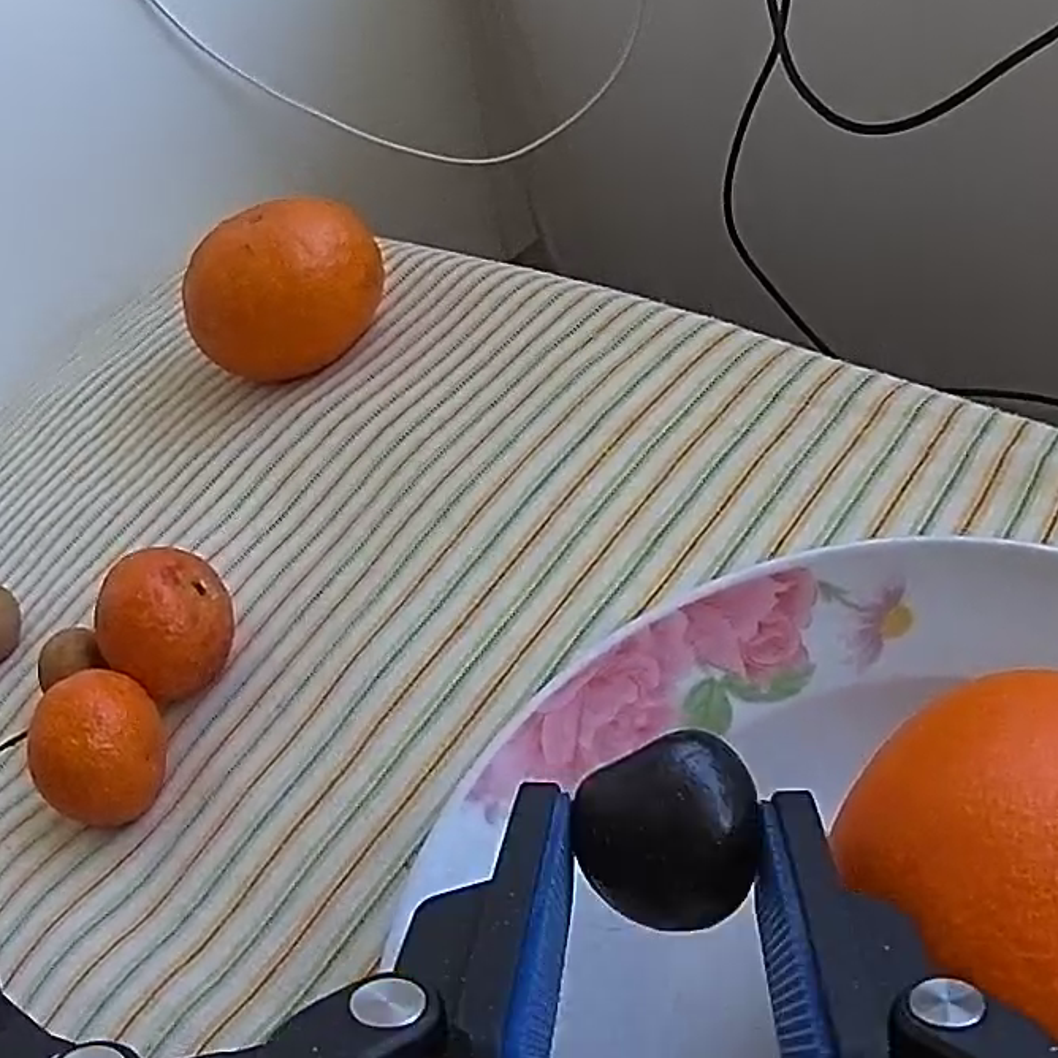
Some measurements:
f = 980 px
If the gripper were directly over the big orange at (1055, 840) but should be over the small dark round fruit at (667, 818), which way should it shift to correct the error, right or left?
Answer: Left
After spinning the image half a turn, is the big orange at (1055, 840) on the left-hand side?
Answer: Yes
